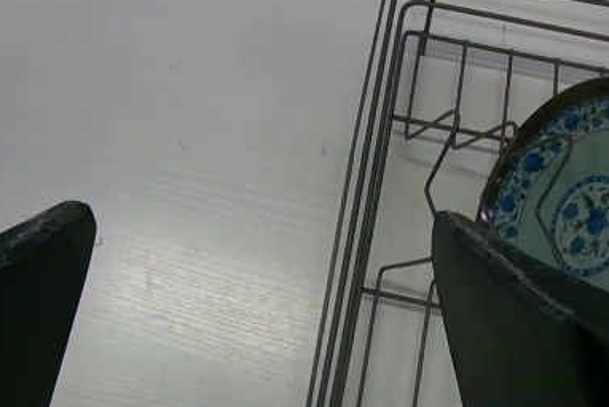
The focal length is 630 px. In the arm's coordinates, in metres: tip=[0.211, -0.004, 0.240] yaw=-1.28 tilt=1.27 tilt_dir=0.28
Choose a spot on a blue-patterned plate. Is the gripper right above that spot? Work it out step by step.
Blue-patterned plate: pixel (597, 189)
Where the gripper would land: (261, 330)
Offset right in the picture ≈ 0.168 m
Offset up in the picture ≈ 0.062 m
Picture right, in the arm's axes = (cos(yaw), sin(yaw)) = (cos(-1.28), sin(-1.28)) = (0.287, -0.958)
Picture up, in the arm's axes = (-sin(yaw), cos(yaw)) = (0.958, 0.287)
Move = offset right × picture right + offset up × picture up = 0.168 × (0.287, -0.958) + 0.062 × (0.958, 0.287) = (0.108, -0.143) m
Target = tip + move = (0.211, -0.004) + (0.108, -0.143) = (0.319, -0.147) m
Length of the move = √(0.108² + (-0.143)²) = 0.179 m
Lined up (within 0.02 m)? 0.179 ≥ 0.02, so no
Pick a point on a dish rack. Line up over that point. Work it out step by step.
Dish rack: pixel (501, 13)
Where the gripper would land: (261, 330)
Offset right in the picture ≈ 0.163 m
Offset up in the picture ≈ 0.214 m
Picture right, in the arm's axes = (cos(yaw), sin(yaw)) = (cos(-1.28), sin(-1.28)) = (0.287, -0.958)
Picture up, in the arm's axes = (-sin(yaw), cos(yaw)) = (0.958, 0.287)
Move = offset right × picture right + offset up × picture up = 0.163 × (0.287, -0.958) + 0.214 × (0.958, 0.287) = (0.252, -0.095) m
Target = tip + move = (0.211, -0.004) + (0.252, -0.095) = (0.463, -0.099) m
Length of the move = √(0.252² + (-0.095)²) = 0.269 m
Lined up before the move (within 0.02 m)? 0.269 ≥ 0.02, so no
